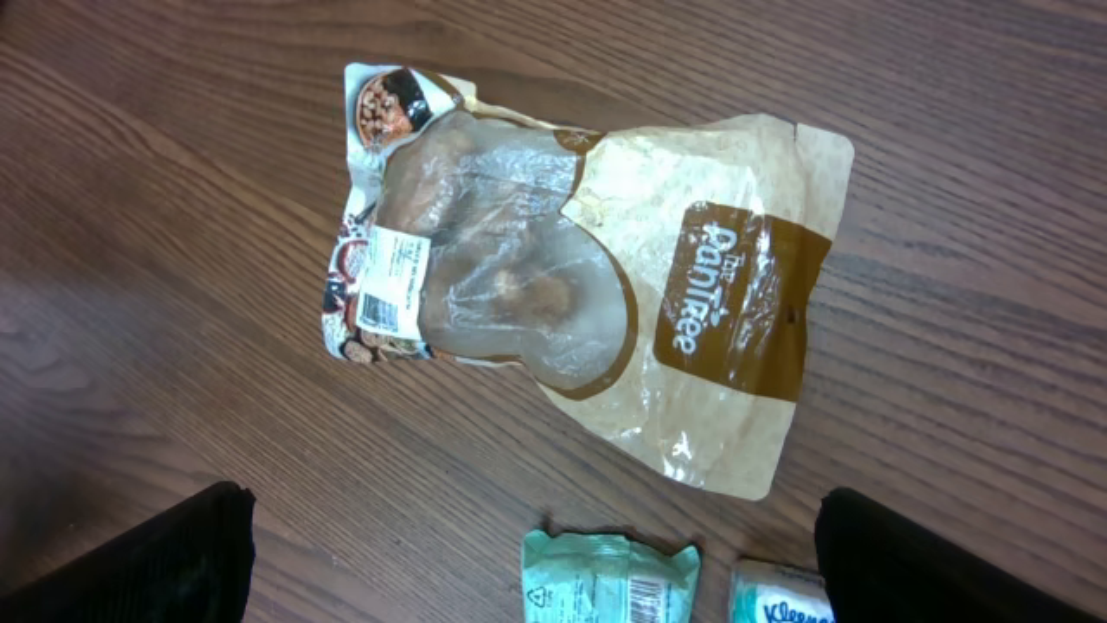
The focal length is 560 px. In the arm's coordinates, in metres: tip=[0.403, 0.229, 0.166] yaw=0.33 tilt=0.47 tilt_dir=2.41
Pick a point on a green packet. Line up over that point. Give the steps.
Green packet: at (601, 578)
Where the gripper would land: (631, 386)
Error right in the picture: about -0.013 m
Error up in the picture: about -0.087 m
Picture right, in the arm's axes = (cos(yaw), sin(yaw)) = (cos(0.33), sin(0.33)) = (0.946, 0.324)
Picture up, in the arm's axes = (-sin(yaw), cos(yaw)) = (-0.324, 0.946)
Move = error right * picture right + error up * picture up = -0.013 * (0.946, 0.324) + (-0.087) * (-0.324, 0.946) = (0.016, -0.087) m
Goal = tip + move = (0.403, 0.229) + (0.016, -0.087) = (0.419, 0.142) m
Length of the move = sqrt(0.016^2 + (-0.087)^2) = 0.088 m
Lined up before the move (within 0.02 m)? 0.088 >= 0.02, so no
